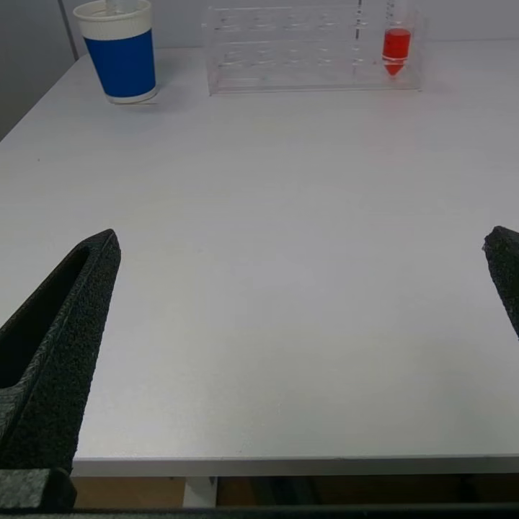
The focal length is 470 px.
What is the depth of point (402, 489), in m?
0.245
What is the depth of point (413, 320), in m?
0.276
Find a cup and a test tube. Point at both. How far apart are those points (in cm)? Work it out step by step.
Cup: at (117, 34), depth: about 47.9 cm
Test tube: at (399, 24), depth: about 51.9 cm
Gap in the image plane: about 30.5 cm
Depth gap = 51.9 - 47.9 = 4.0 cm
Total distance = sqrt(gap in the image plane^2 + depth gap^2) = sqrt(30.5^2 + 4.0^2) = 30.8 cm
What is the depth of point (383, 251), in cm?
32.3
